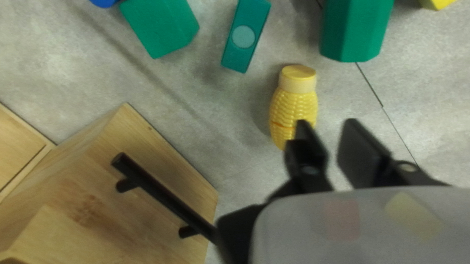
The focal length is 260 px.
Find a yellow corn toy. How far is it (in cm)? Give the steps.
Position in the image: (294, 102)
Edges: (270, 107), (317, 107)
Apparent size = 317 - 270 = 47 px
Real size ~ 3.7 cm
Depth = focal length * real size / apparent size = 260 * 3.7 / 47 = 20.5 cm
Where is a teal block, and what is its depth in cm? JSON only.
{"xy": [355, 17], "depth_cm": 14.9}
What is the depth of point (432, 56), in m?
0.190
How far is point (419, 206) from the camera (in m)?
0.076
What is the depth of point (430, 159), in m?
0.252
